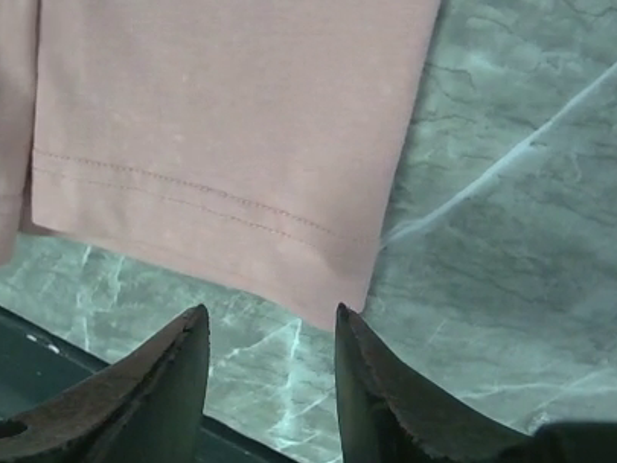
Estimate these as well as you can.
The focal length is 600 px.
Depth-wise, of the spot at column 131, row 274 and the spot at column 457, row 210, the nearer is the spot at column 457, row 210.
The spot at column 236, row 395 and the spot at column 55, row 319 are eight centimetres apart.
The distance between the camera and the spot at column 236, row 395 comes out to twenty-four centimetres.
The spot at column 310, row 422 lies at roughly twenty-three centimetres from the camera.
